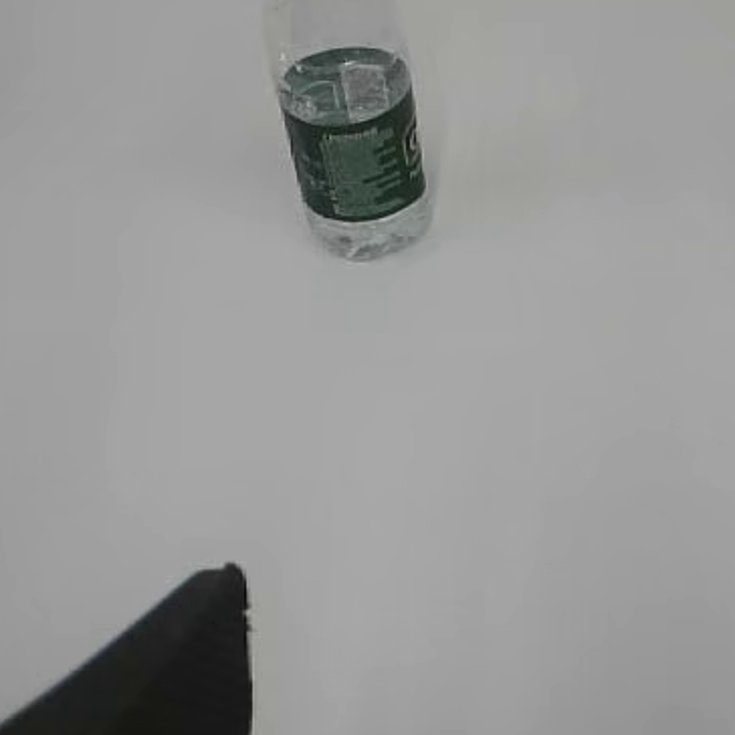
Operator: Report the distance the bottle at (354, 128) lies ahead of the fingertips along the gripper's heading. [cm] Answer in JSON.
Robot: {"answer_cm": 33.4}
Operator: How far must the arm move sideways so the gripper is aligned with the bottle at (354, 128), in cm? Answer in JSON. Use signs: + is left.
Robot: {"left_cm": 5.6}
